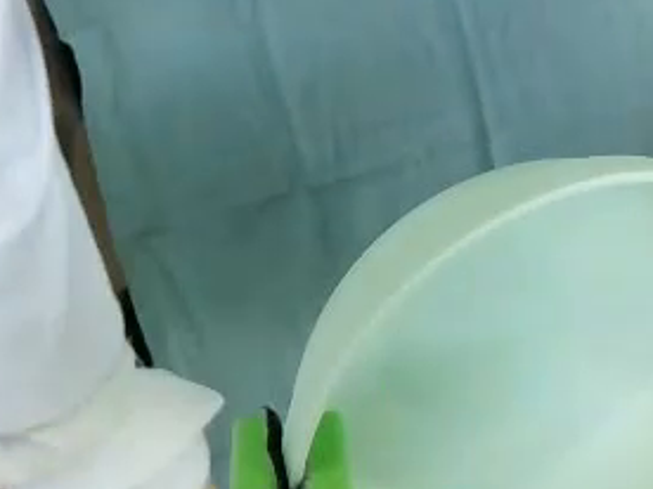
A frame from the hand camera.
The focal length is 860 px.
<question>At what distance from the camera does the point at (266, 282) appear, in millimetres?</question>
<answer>427</answer>
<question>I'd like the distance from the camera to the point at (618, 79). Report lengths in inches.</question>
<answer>18.4</answer>
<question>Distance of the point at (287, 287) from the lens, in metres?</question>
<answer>0.430</answer>
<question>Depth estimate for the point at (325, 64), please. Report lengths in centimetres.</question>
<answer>41.6</answer>
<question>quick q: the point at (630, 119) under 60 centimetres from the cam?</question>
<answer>yes</answer>
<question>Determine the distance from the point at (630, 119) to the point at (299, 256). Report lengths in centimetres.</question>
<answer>20.7</answer>
